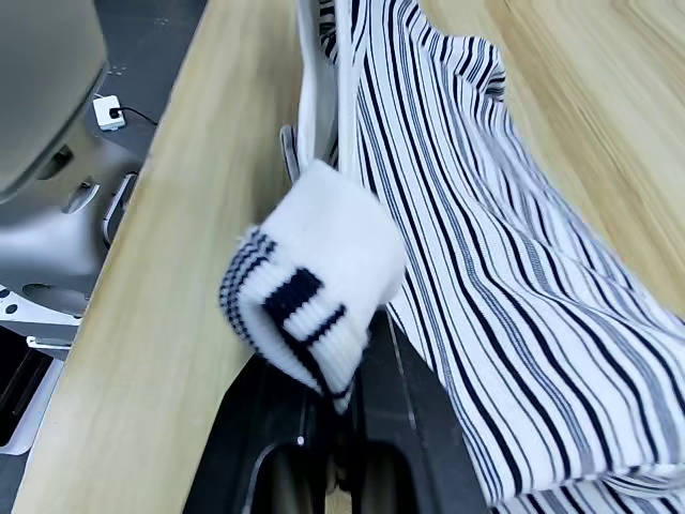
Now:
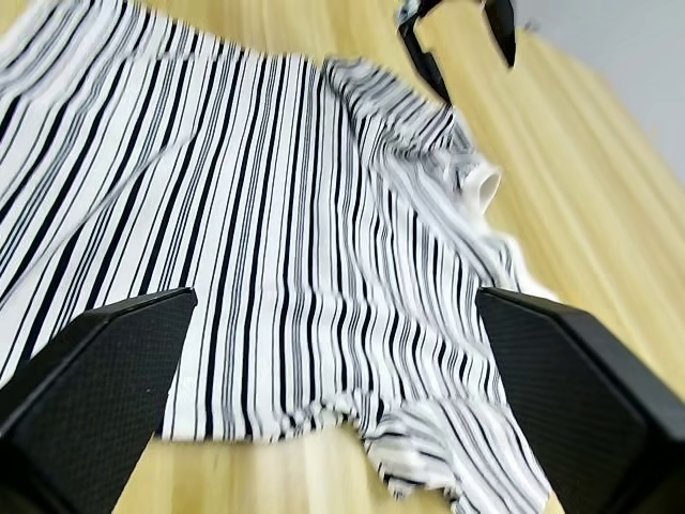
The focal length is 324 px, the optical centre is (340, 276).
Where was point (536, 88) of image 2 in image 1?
out of view
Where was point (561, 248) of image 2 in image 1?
out of view
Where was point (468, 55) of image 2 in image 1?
[648, 0]
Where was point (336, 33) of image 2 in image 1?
[495, 17]
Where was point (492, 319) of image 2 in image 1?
on the gripper
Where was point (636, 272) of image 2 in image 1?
out of view
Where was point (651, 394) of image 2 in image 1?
on the gripper
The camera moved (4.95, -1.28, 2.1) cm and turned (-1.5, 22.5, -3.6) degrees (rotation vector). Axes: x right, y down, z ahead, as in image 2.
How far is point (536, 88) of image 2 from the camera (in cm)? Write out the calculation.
Same point in image 1: out of view, so can't triangulate
Estimated depth ≈ 63.1 cm
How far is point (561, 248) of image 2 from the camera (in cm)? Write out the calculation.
Same point in image 1: out of view, so can't triangulate
Estimated depth ≈ 37.9 cm
